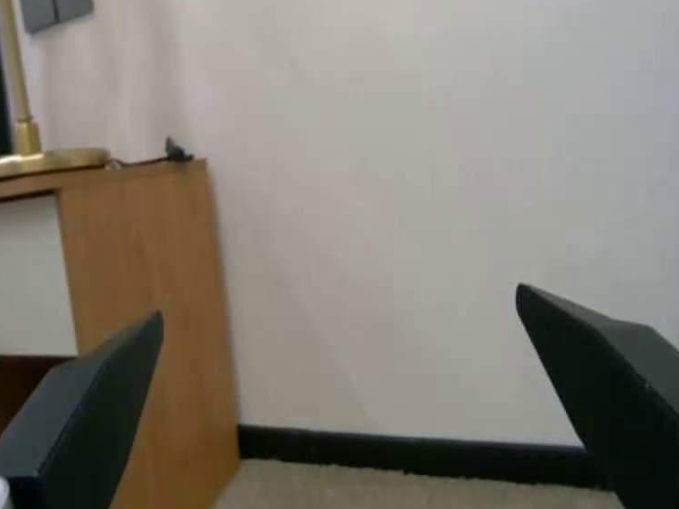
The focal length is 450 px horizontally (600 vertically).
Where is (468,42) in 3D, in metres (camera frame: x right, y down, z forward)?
(0.180, -0.224, 0.644)

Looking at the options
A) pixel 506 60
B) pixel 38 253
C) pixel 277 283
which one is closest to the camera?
pixel 38 253

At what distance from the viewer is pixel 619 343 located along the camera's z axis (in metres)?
0.10

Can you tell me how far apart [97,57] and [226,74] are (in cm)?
27.8

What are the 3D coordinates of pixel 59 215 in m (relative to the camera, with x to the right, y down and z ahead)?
(-0.314, -0.033, 0.475)

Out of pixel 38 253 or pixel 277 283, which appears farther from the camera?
pixel 277 283

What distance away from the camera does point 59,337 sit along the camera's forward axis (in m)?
0.50

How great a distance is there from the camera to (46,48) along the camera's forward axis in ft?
2.75

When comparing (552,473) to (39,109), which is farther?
(39,109)

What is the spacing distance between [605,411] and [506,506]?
2.162 feet

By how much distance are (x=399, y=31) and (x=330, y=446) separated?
0.53 m

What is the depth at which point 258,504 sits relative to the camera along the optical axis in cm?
72.3

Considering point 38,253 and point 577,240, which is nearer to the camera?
point 38,253

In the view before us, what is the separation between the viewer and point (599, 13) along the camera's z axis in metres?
0.60

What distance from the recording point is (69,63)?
83.0 centimetres

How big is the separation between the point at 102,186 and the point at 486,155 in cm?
52.2

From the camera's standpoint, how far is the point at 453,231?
2.263 ft

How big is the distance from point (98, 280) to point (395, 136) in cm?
44.3

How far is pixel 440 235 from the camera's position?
2.284ft

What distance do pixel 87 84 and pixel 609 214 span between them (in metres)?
0.90

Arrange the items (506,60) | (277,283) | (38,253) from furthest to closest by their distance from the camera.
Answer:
(277,283) → (506,60) → (38,253)

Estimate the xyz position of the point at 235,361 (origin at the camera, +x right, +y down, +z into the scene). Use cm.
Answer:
(-19.7, 15.1, 82.4)

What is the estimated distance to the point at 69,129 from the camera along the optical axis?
2.796ft
